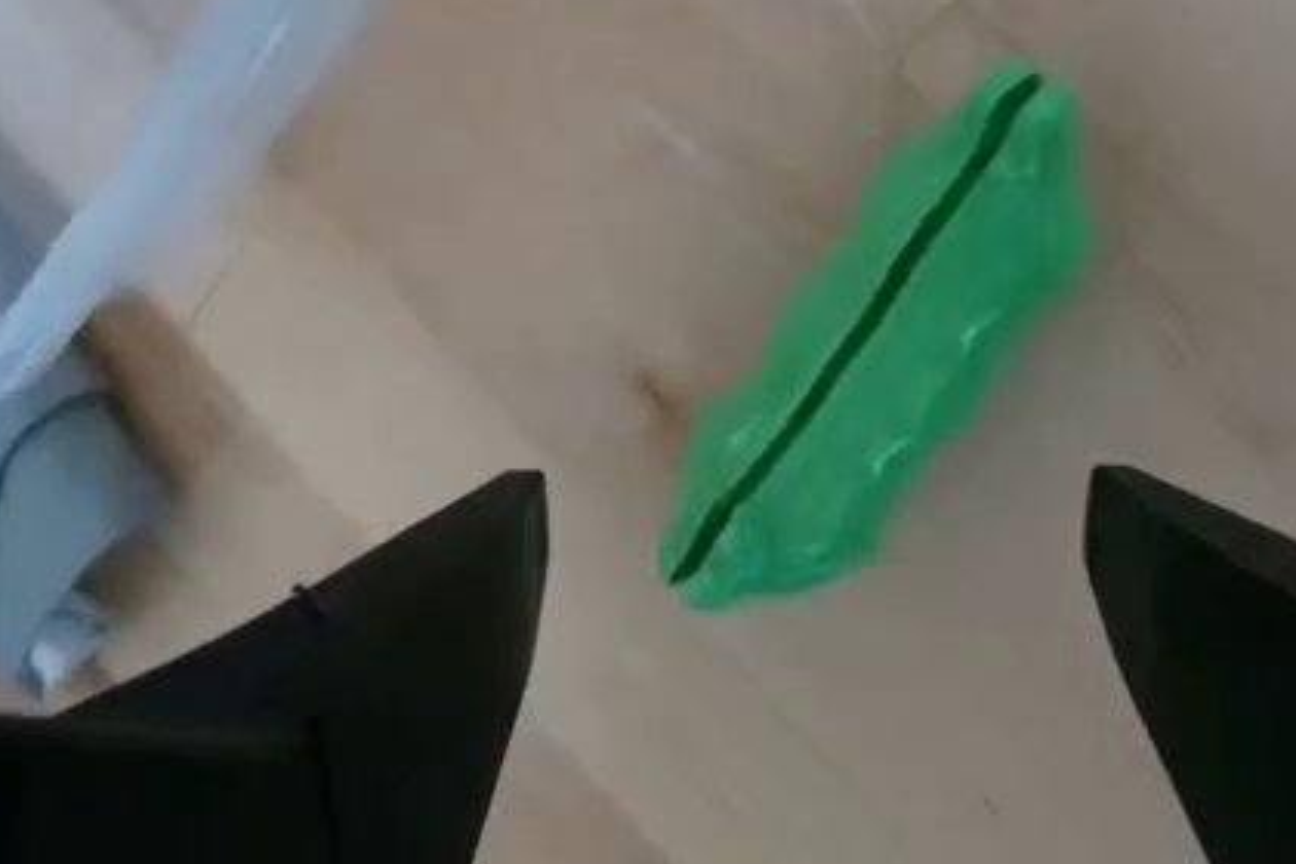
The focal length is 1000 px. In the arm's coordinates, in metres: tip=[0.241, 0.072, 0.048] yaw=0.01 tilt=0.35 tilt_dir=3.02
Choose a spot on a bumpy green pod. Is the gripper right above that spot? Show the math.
Bumpy green pod: at (884, 350)
Spot straight below the gripper: (874, 407)
Error right in the picture: about 0.001 m
Error up in the picture: about 0.008 m
Picture right, in the arm's axes = (cos(yaw), sin(yaw)) = (cos(0.01), sin(0.01)) = (1.000, 0.010)
Picture up, in the arm's axes = (-sin(yaw), cos(yaw)) = (-0.010, 1.000)
Move = error right * picture right + error up * picture up = 0.001 * (1.000, 0.010) + 0.008 * (-0.010, 1.000) = (0.001, 0.008) m
Goal = tip + move = (0.241, 0.072) + (0.001, 0.008) = (0.242, 0.080) m
Distance to move = sqrt(0.001^2 + 0.008^2) = 0.008 m
Lined up (within 0.02 m)? 0.008 < 0.02, so yes
